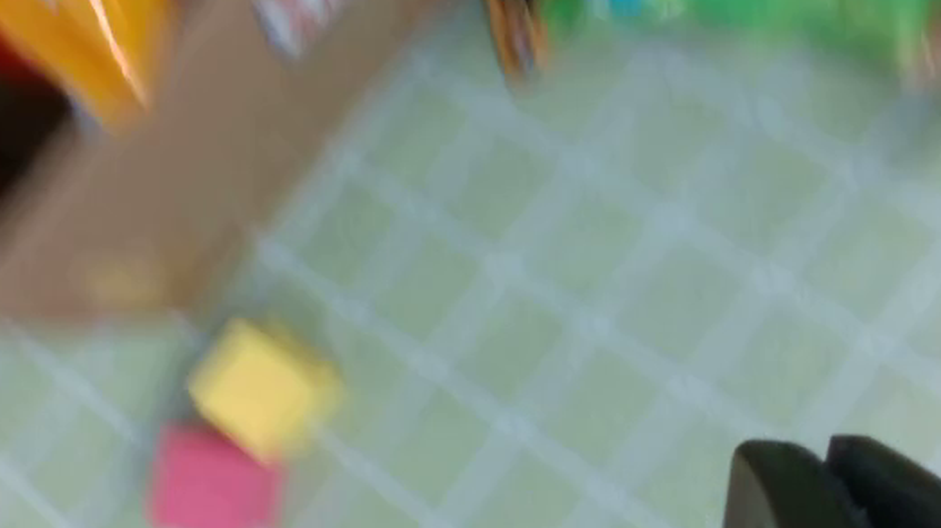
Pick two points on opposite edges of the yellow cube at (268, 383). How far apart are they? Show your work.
Actual size ~ 4.4 cm
Edge pixels: (228, 436), (299, 343)
Apparent size = sqrt((299 - 228)**2 + (436 - 343)**2) = 117 px
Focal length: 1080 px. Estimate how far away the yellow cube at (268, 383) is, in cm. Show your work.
Distance = focal length * actual size / apparent size = 1080 * 4.4 / 117 = 40.6 cm
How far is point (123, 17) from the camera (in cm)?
26.9
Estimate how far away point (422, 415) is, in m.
0.405
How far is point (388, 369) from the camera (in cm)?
41.1
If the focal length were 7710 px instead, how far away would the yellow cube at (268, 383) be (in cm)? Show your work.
Distance = focal length * actual size / apparent size = 7710 * 4.4 / 117 = 289.9 cm
